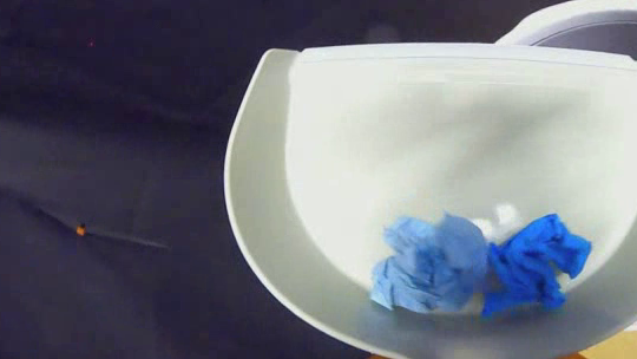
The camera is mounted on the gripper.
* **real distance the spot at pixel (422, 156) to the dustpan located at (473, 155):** 0.7 inches
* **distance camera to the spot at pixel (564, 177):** 4.6 inches
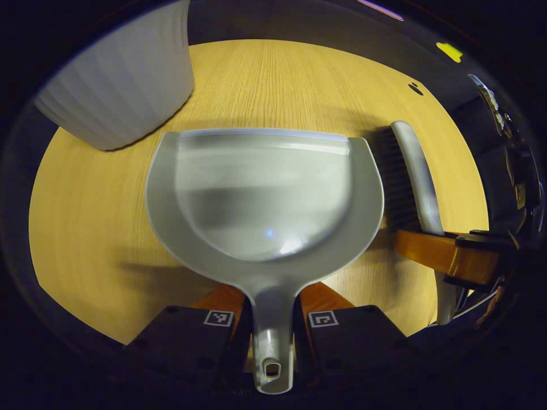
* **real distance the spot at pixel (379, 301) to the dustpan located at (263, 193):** 6.6 inches
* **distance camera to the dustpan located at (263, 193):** 5.5 inches
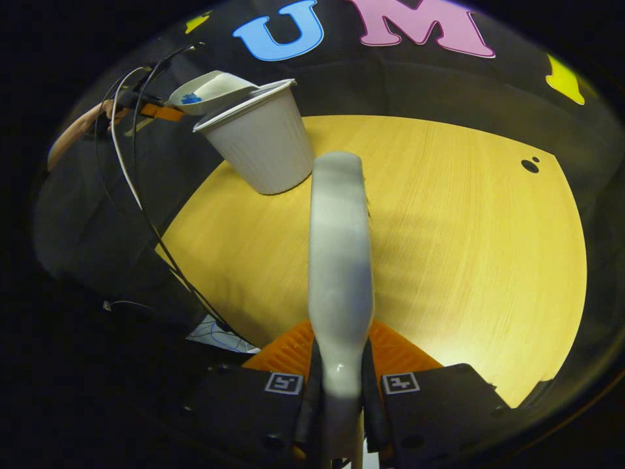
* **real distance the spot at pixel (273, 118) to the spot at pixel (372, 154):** 10.3 inches
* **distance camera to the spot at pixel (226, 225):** 19.7 inches
